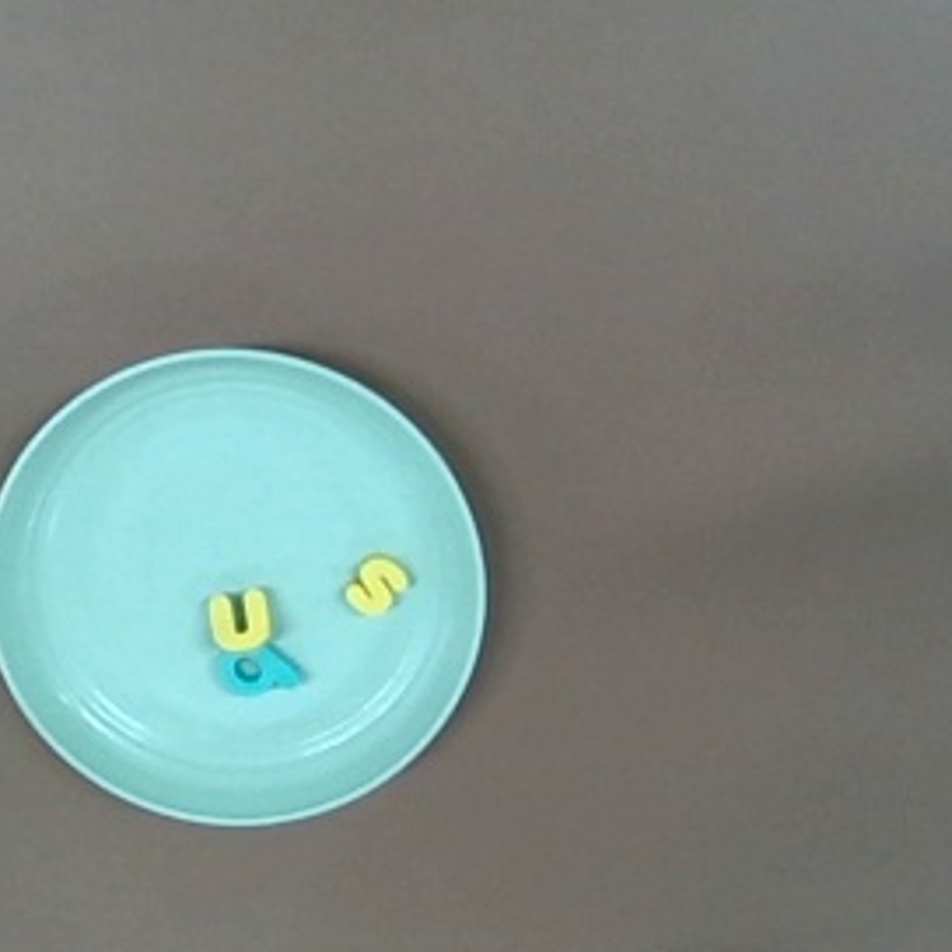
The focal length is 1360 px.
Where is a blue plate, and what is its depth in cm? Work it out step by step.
Pixel: (211, 474)
Endpoints: (234, 351), (234, 824)
Size in pixels = 824 - 351 = 473 px
Physical size ≈ 19.6 cm
Depth = focal length × physical size / size in pixels = 1360 × 19.6 / 473 = 56.4 cm
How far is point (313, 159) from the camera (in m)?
0.511
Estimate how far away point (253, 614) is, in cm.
54.9
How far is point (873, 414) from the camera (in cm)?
53.2
